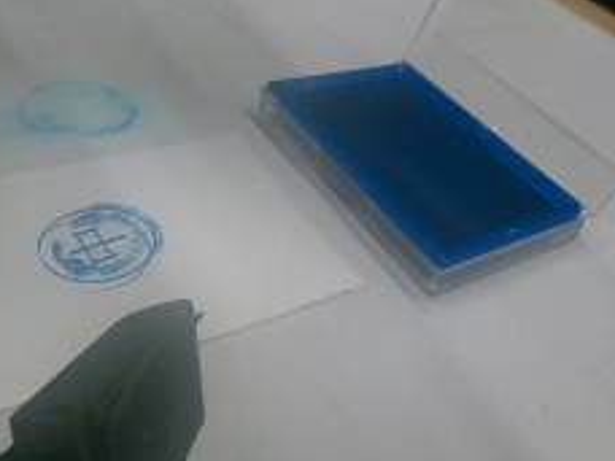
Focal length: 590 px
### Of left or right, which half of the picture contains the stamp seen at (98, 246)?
left

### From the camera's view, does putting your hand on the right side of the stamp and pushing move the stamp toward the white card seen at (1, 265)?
yes

